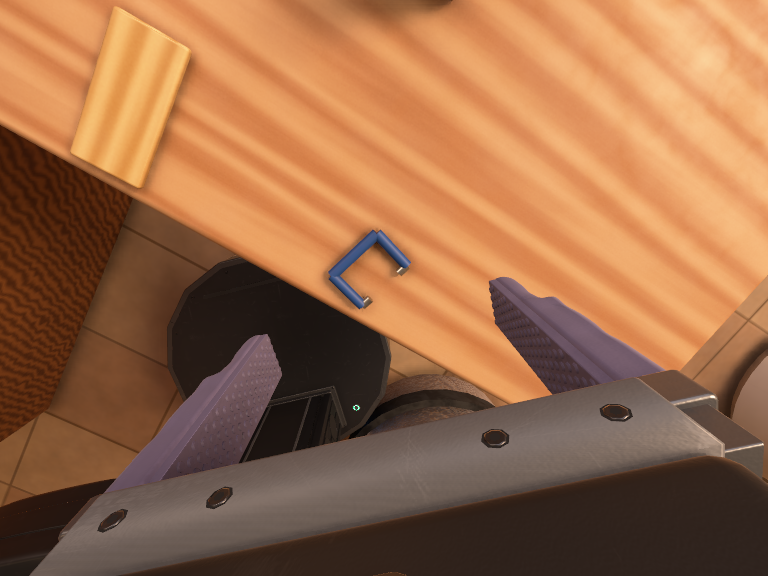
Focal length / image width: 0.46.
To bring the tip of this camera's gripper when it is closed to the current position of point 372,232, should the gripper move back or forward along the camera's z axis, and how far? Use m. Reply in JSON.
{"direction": "forward", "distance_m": 0.139}

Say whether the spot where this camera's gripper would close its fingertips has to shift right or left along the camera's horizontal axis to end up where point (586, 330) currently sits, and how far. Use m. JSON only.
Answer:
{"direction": "right", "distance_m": 0.062}

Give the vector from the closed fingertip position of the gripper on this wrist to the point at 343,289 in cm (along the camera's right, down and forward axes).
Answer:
(-3.6, -1.9, 15.2)

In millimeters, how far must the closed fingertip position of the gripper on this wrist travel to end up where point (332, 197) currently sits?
176

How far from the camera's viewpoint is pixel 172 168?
315mm

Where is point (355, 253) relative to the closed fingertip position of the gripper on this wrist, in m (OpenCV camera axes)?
(-0.024, -0.051, 0.143)

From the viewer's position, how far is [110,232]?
106.8cm

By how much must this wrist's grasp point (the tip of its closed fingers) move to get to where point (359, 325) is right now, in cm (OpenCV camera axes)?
(-6.2, 7.6, 76.4)

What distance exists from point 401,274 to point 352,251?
0.049 m

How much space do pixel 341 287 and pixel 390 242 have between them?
0.060 meters

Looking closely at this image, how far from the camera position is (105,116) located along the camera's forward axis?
0.295 m

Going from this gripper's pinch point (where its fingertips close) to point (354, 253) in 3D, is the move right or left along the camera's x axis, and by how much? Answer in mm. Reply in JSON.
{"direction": "left", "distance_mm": 25}

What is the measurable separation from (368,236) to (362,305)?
6.4 centimetres

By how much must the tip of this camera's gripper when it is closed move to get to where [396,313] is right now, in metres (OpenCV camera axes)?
(0.013, 0.004, 0.170)

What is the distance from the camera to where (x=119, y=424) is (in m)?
1.314

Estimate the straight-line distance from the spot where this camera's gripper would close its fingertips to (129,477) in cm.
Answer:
11.3

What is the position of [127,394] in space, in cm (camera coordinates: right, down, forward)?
(-88.7, 36.8, 128.1)

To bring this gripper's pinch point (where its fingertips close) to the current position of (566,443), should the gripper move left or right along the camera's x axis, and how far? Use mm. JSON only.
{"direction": "right", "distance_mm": 30}

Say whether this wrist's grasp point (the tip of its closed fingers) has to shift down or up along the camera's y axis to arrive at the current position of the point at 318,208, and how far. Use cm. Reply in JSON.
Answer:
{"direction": "up", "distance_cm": 9.0}

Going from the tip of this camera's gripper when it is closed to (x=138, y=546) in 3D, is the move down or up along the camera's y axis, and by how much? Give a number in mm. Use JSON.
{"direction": "down", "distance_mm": 22}
